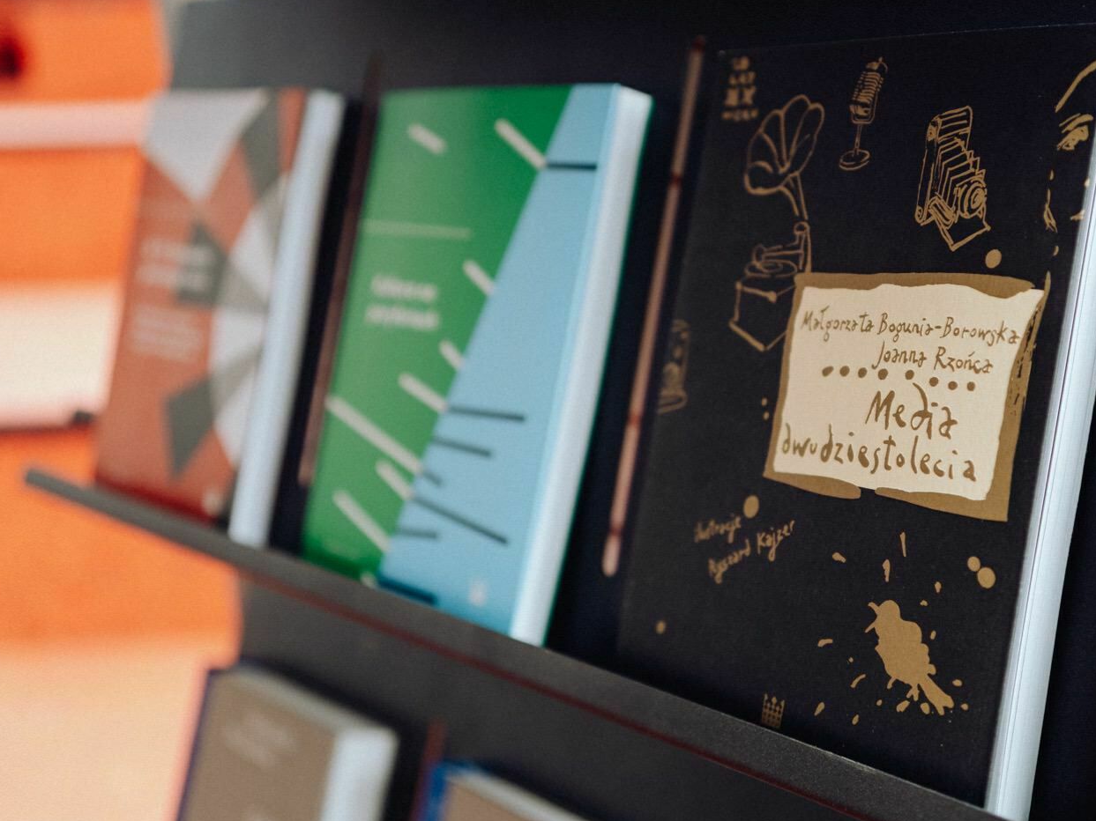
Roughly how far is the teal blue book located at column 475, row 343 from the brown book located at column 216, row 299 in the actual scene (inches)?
7.3 in

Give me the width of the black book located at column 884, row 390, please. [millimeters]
139 mm

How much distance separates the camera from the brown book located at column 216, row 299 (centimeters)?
81.8 cm

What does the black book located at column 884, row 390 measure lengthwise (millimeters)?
236 mm

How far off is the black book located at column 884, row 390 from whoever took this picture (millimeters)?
561 mm

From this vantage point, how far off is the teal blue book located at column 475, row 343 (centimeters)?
69.7 cm

